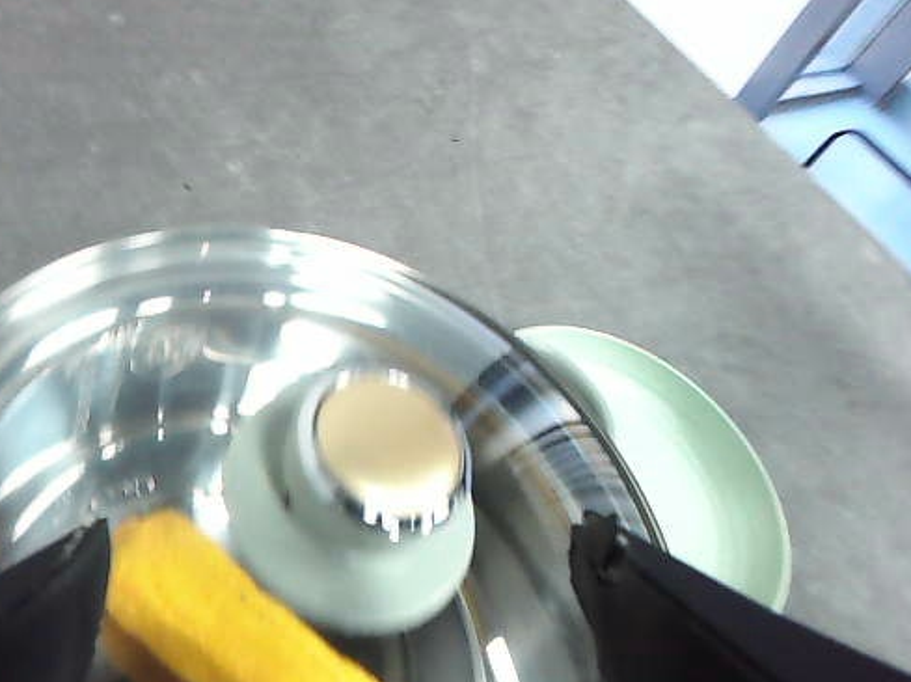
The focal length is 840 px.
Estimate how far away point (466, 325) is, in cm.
31.6
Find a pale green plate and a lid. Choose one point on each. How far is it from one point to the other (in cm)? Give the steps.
Pale green plate: pixel (708, 491), depth ≈ 50.9 cm
Lid: pixel (99, 390), depth ≈ 28.1 cm
Offset across the image ≈ 30.7 cm
Depth offset = 50.9 − 28.1 = 22.8 cm
Total distance = √(offset across the image² + depth offset²) = √(30.7² + 22.8²) = 38.2 cm
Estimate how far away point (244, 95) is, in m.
0.595
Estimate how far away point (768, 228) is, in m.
0.718
